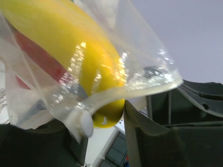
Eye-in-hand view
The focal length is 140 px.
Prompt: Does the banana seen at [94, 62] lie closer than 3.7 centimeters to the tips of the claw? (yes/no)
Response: no

